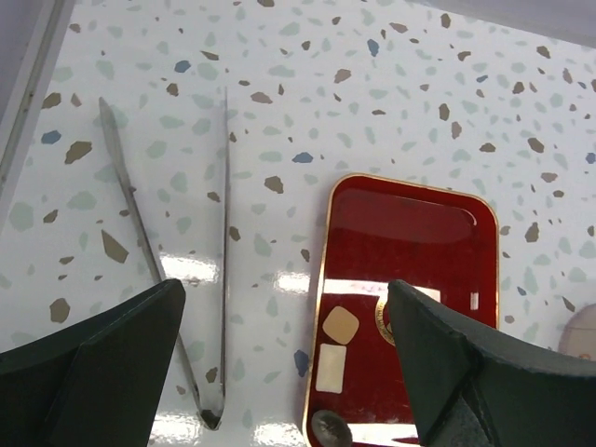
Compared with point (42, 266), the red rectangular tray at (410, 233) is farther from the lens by 6.1 centimeters.
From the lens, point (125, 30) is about 34.3 centimeters away.
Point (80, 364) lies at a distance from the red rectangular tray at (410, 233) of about 30.9 centimeters.
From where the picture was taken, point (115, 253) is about 29.8 centimeters away.
